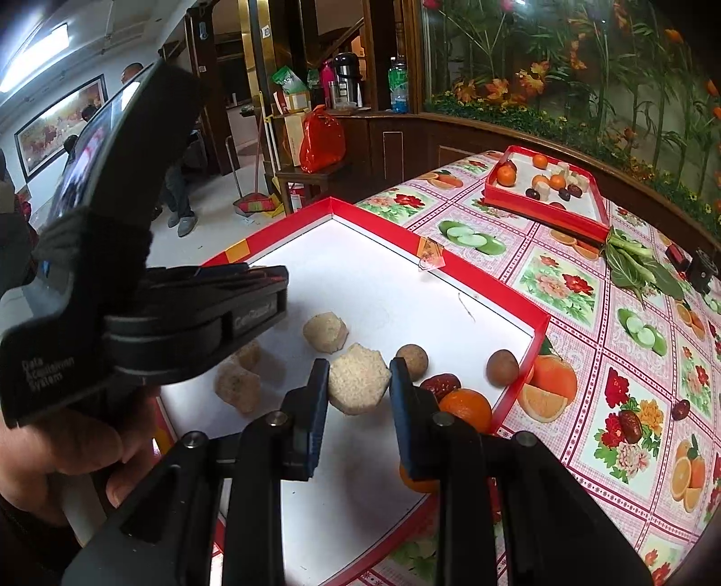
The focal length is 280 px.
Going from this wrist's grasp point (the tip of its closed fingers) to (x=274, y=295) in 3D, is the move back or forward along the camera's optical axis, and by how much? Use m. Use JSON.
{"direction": "back", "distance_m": 0.019}

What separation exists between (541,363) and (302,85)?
1918 mm

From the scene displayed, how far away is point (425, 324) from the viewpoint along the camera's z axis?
0.208 metres

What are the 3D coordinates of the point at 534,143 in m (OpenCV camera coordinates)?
(0.728, -0.634, 0.839)

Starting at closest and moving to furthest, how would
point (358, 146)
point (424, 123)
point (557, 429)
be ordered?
point (557, 429) → point (424, 123) → point (358, 146)

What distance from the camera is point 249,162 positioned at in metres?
3.271

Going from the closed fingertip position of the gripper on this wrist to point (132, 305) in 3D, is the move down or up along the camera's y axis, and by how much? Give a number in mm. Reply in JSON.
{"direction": "up", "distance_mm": 34}

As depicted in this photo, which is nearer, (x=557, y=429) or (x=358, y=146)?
(x=557, y=429)

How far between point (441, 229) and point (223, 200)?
8.692 ft

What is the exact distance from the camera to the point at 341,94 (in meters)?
1.346

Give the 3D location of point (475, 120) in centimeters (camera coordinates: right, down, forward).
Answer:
(53.7, -80.6, 99.1)

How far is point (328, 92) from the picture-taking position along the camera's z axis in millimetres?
1322

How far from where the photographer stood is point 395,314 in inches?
8.51

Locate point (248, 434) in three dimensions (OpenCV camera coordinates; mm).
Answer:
(-30, 38, 67)

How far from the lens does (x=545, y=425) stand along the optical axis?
143mm

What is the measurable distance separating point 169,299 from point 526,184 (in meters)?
0.523

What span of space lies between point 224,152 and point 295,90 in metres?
2.028

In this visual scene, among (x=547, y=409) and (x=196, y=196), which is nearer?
(x=547, y=409)

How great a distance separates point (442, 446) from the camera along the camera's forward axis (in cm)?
6.7

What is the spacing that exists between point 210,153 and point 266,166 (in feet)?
5.427

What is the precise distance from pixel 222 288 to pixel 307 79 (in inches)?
81.83

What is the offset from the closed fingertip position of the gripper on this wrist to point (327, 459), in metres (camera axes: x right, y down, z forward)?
(-0.018, 0.057, 0.011)

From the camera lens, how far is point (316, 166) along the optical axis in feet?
4.150

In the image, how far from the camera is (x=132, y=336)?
0.051 m

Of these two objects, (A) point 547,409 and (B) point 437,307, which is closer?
(A) point 547,409

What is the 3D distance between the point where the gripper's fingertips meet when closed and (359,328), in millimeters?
79

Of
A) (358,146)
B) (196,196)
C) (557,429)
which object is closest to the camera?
(557,429)
